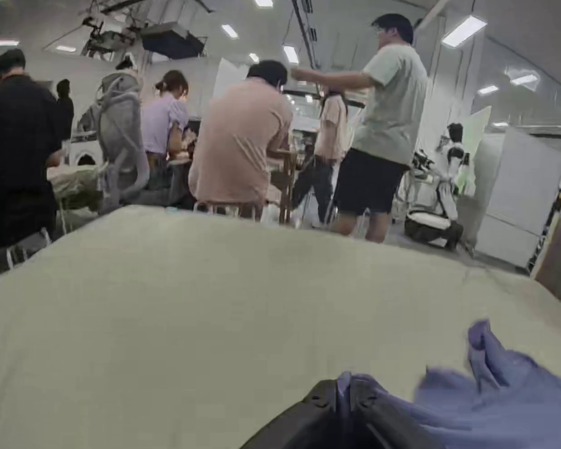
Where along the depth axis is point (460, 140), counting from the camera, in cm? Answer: 246.1 centimetres
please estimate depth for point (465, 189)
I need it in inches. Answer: 114.9 inches
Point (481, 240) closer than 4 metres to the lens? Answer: Yes
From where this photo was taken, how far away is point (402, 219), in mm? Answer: 3462 millimetres
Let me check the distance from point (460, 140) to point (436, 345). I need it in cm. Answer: 300.6 centimetres
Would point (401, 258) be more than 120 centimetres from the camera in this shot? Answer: No
